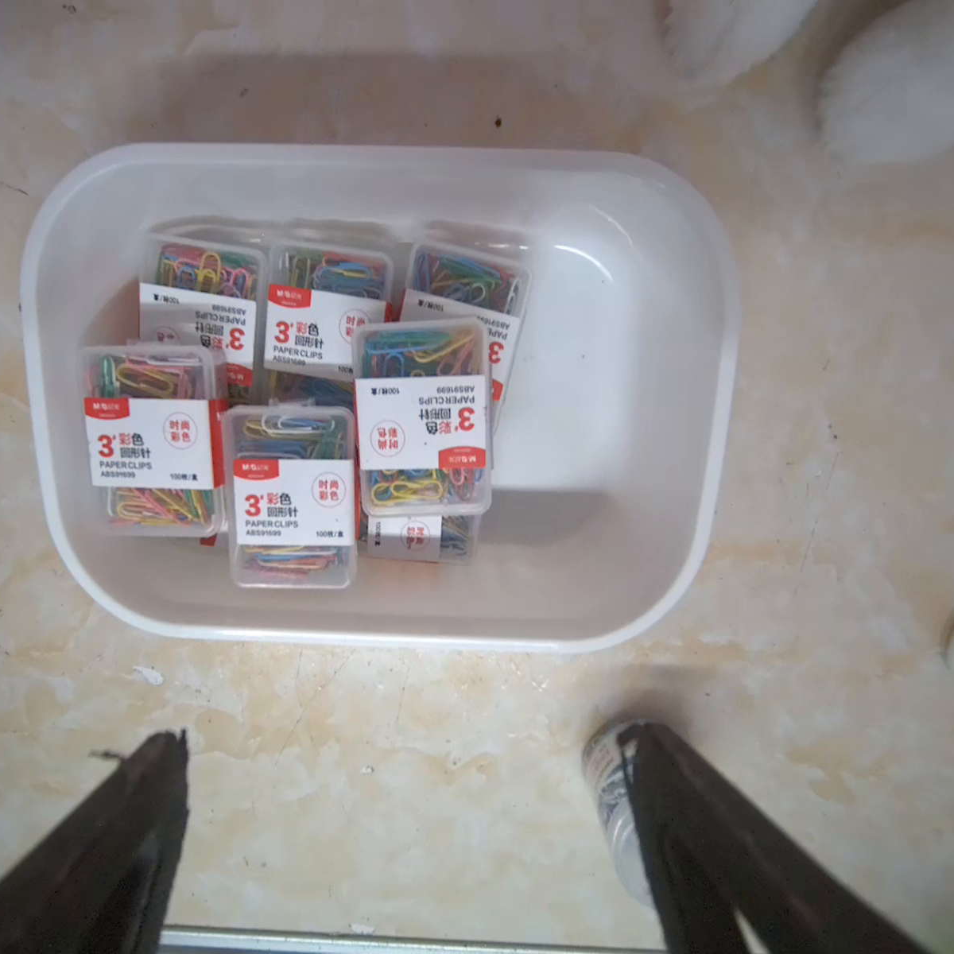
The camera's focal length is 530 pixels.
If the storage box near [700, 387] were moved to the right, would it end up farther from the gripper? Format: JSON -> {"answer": true}
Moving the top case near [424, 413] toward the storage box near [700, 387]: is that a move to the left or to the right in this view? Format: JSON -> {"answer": "right"}
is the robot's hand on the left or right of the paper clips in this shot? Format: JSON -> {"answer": "right"}
